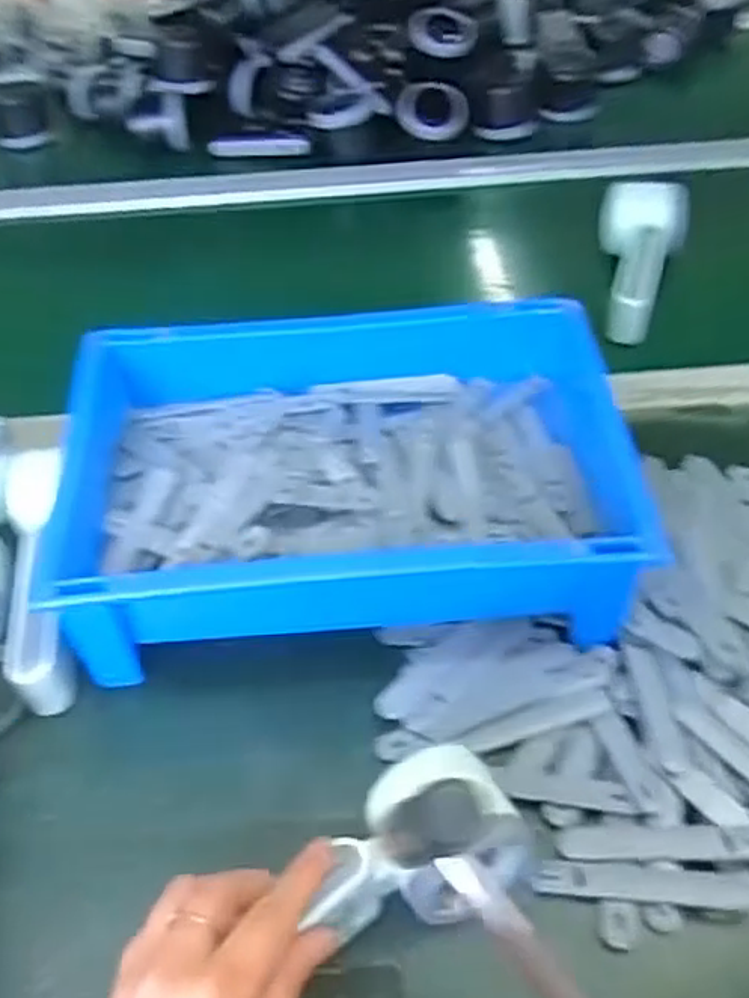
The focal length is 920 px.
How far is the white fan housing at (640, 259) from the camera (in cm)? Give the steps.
Edges: (634, 181), (634, 346)
Real size ≈ 12.9 cm
Apparent size = 346 - 181 = 165 px
Distance from the camera = focal length * real size / apparent size = 920 * 12.9 / 165 = 71.9 cm
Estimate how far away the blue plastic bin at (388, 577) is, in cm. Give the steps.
Edges: (34, 573), (663, 525)
Real size ≈ 36.9 cm
Apparent size = sqrt((663 - 34)^2 + (573 - 525)^2) = 631 px
Distance from the camera = focal length * real size / apparent size = 920 * 36.9 / 631 = 53.8 cm
